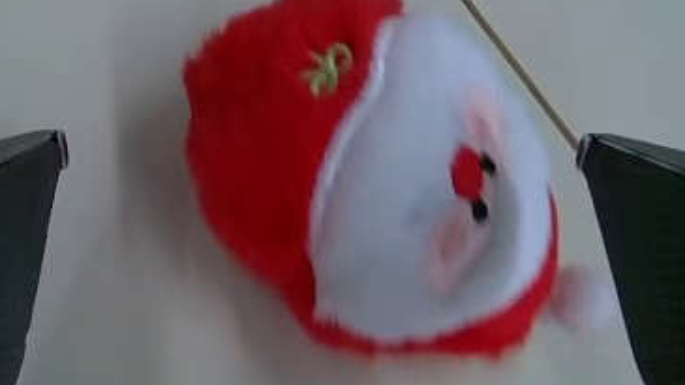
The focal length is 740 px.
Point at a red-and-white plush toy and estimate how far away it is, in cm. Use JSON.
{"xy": [368, 166], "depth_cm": 12.7}
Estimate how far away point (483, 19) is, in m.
0.22
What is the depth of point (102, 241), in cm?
14.2
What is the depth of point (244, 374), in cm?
14.4
